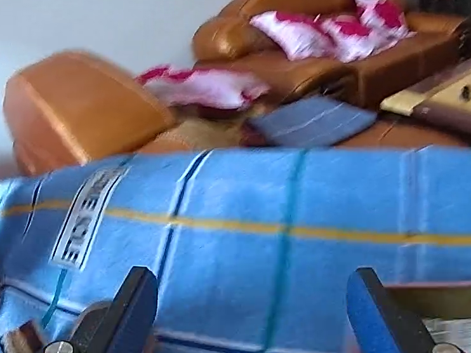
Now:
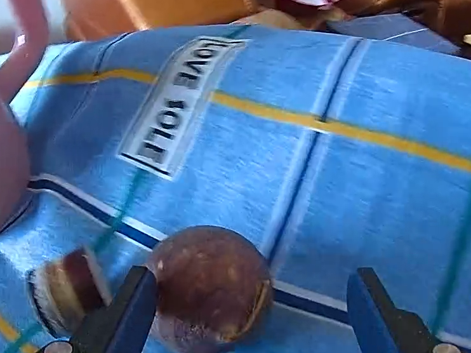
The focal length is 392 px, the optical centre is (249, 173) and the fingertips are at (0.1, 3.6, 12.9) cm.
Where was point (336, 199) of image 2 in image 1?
[188, 269]
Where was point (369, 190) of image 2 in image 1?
[209, 260]
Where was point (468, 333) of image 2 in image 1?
[292, 345]
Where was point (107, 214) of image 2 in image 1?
[47, 299]
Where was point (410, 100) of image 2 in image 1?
[232, 193]
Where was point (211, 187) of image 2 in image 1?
[107, 272]
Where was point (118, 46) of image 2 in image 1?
[46, 183]
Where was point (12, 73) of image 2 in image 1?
out of view
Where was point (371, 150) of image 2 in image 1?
[207, 232]
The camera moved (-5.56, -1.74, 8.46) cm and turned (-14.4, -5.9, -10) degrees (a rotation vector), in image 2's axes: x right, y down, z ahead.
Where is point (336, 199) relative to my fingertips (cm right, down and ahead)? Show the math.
Match in image 1: (188, 269)
Lens distortion: small
With the camera's turn undone = (188, 269) rotated by (14.4, 5.9, 10) degrees = (223, 160)
Parallax in x = 223 − 336 = -113 px
Pixels from centre = 223 − 249 = -26 px
Depth = (focal length × move right − pixels from centre × move ahead) ÷ parallax = (392 × (-5.56) − (-26) × 8.46) ÷ (-113) = (-2179.52 − (-219.96)) ÷ (-113) = -1959.56 ÷ (-113) = 17.3 cm
Right of the camera = (x − centre x) × depth ÷ focal length = (336 − 249) × 17.3 ÷ 392 = 3.8 cm
Down from the camera = (y − centre y) × depth ÷ focal length = (199 − 173) × 17.3 ÷ 392 = 1.1 cm
Offset = (right, down, depth) − fingertips = (3.8, 1.1, 17.3) − (0.1, 3.6, 12.9) = (3.7, -2.5, 4.4) cm
Between the fingers? no
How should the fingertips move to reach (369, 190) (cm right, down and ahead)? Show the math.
Match in image 1: (209, 260)
Lens distortion: small
With the camera's turn undone = (209, 260) rotated by (14.4, 5.9, 10) degrees = (244, 156)
Parallax in x = 244 − 369 = -125 px
Pixels from centre = 244 − 249 = -5 px
Depth = (focal length × move right − pixels from centre × move ahead) ÷ parallax = (392 × (-5.56) − (-5) × 8.46) ÷ (-125) = (-2179.52 − (-42.3)) ÷ (-125) = -2137.22 ÷ (-125) = 17.1 cm
Right of the camera ≈ 5.4 cm
Down from the camera ≈ 0.8 cm
Offset = (right, down, depth) − fingertips = (5.4, 0.8, 17.1) − (0.1, 3.6, 12.9) = (5.3, -2.8, 4.2) cm
Between the fingers? no
